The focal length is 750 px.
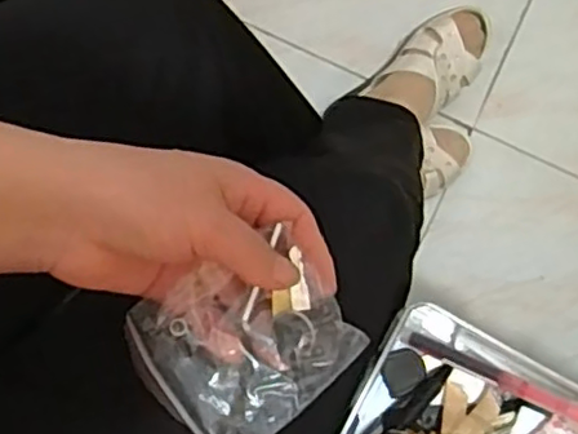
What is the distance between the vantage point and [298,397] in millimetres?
349

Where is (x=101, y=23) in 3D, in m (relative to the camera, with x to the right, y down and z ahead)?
(-0.118, -0.121, 0.475)

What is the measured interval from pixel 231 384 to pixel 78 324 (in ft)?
0.35

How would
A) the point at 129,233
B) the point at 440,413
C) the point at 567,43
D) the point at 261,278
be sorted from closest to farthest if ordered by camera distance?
the point at 129,233
the point at 261,278
the point at 440,413
the point at 567,43

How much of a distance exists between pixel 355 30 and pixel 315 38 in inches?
2.10

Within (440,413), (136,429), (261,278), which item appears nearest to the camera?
(261,278)

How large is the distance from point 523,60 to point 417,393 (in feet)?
2.11

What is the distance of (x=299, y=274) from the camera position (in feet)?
1.18

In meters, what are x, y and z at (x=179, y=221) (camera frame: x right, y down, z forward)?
(-0.045, 0.002, 0.311)

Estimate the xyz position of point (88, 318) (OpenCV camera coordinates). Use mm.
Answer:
(-107, 54, 410)

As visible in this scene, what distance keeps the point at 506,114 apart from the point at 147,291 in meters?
0.69

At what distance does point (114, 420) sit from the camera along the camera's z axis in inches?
15.38

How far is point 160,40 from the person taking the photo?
1.576ft

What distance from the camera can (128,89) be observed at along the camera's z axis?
47.7 cm

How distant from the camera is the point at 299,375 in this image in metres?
0.36

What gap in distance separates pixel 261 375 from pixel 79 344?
112 millimetres

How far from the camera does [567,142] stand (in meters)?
0.94

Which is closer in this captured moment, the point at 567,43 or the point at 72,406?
the point at 72,406

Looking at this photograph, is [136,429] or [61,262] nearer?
[61,262]

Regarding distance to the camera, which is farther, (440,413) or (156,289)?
(440,413)

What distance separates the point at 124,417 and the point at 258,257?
0.12 meters

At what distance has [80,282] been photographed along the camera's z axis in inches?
13.02

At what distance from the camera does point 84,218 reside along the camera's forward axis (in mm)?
305
